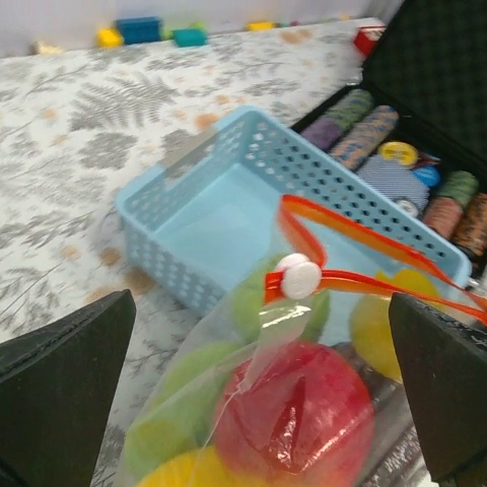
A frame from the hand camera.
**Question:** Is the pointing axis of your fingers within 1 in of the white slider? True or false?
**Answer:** true

